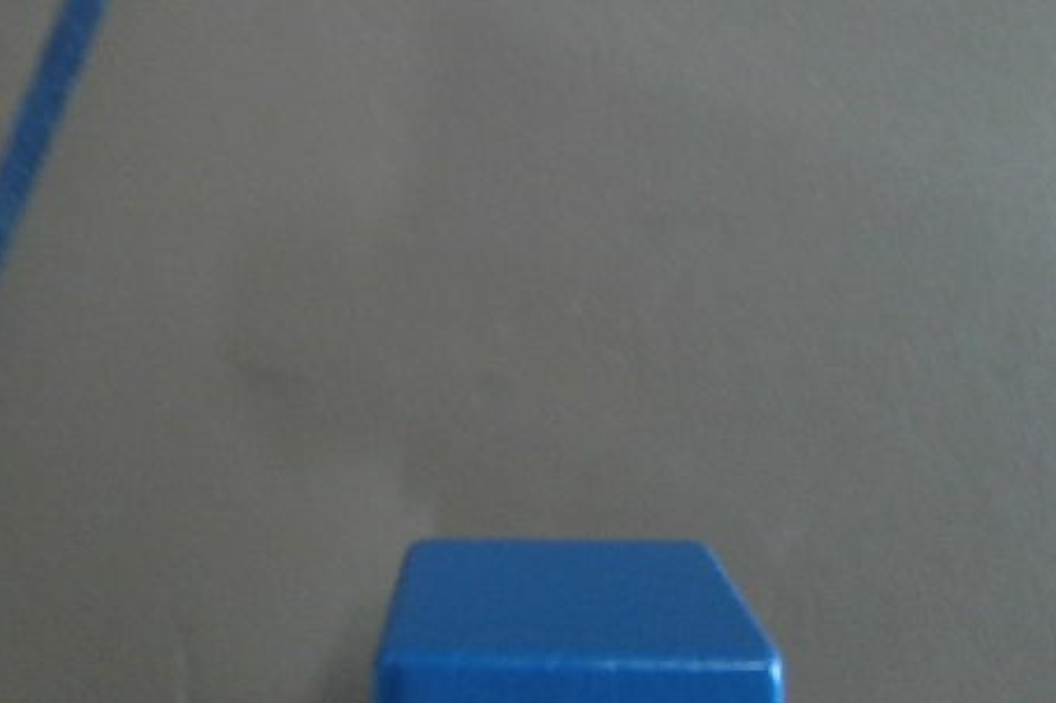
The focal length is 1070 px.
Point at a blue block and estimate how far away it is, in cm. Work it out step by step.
Location: (525, 648)
Edge pixels: (379, 647), (774, 647)
Apparent size = 774 - 379 = 395 px
Actual size ~ 5.1 cm
Distance = focal length * actual size / apparent size = 1070 * 5.1 / 395 = 13.8 cm
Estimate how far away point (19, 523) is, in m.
0.23
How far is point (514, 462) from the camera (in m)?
0.23
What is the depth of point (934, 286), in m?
0.23
